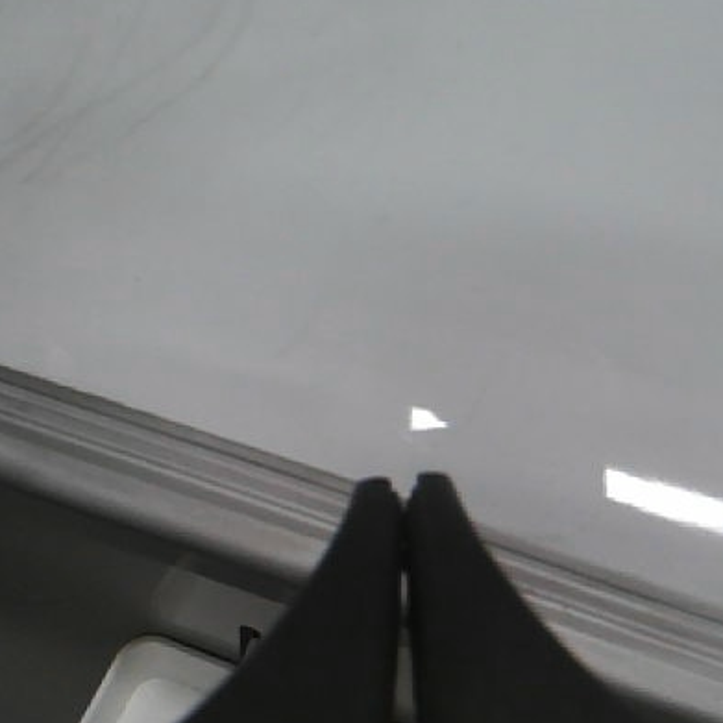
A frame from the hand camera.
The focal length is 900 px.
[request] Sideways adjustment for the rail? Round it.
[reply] Left by 7 centimetres.
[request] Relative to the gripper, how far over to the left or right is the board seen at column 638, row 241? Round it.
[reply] Right by 4 centimetres.
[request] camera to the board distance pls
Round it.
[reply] 17 centimetres.
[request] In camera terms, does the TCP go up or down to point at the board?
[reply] Up.
